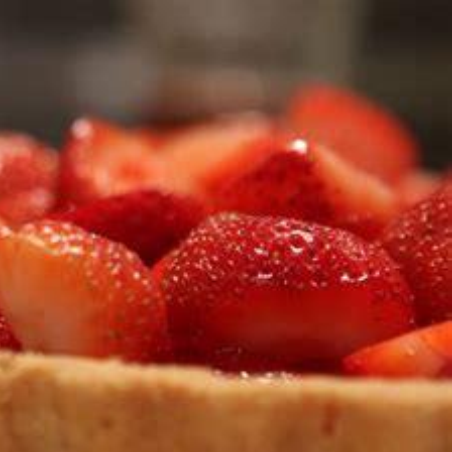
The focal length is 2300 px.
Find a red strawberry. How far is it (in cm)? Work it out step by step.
Pixel: (283, 291)
Opposite edges: (164, 281), (410, 299)
Apparent size = sqrt((410 - 164)^2 + (299 - 281)^2) = 247 px
Real size ≈ 3.1 cm
Distance = focal length * real size / apparent size = 2300 * 3.1 / 247 = 28.9 cm
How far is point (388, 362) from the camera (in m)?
0.279
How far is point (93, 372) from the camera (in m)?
0.274
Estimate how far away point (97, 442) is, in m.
0.275
